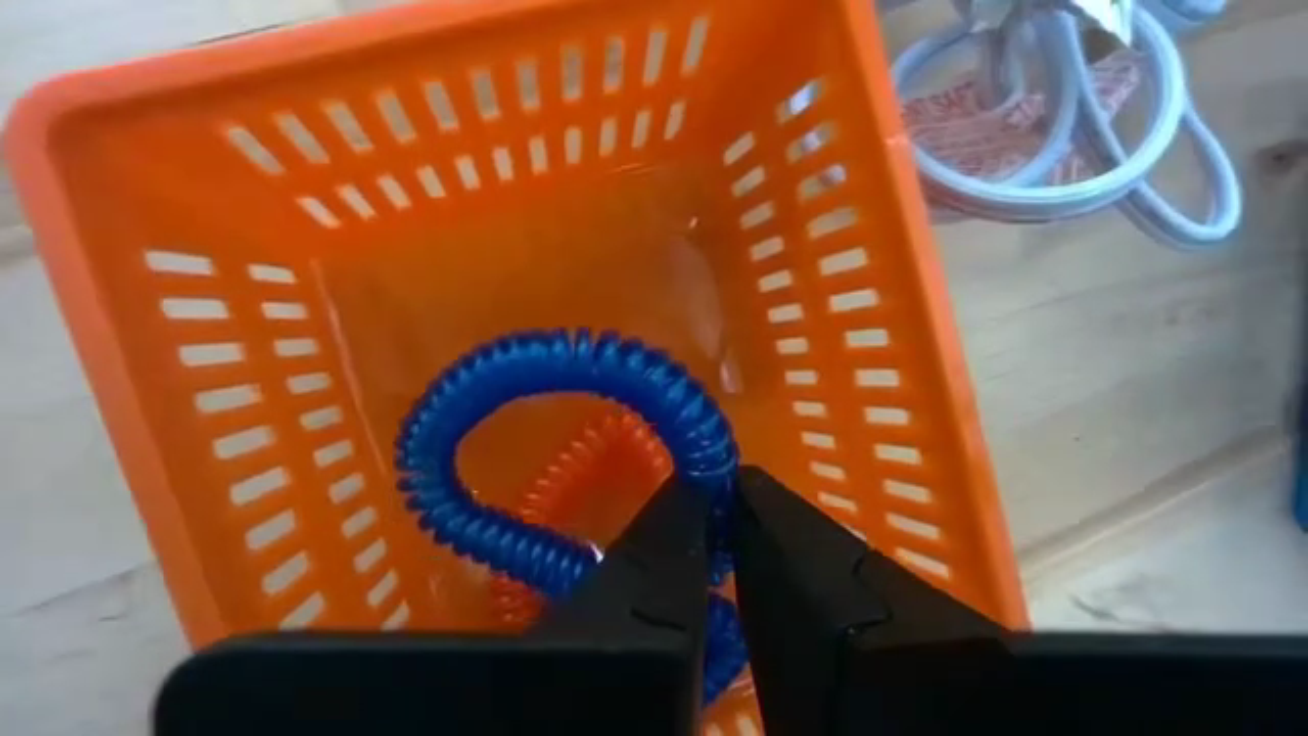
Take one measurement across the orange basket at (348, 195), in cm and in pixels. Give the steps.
Actual size ~ 11.5 cm
Opposite edges: (72, 329), (949, 307)
Size in the image = sqrt((949 - 72)**2 + (329 - 307)**2) = 877 px
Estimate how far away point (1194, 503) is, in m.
0.175
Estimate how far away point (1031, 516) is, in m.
0.166
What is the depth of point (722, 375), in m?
0.148
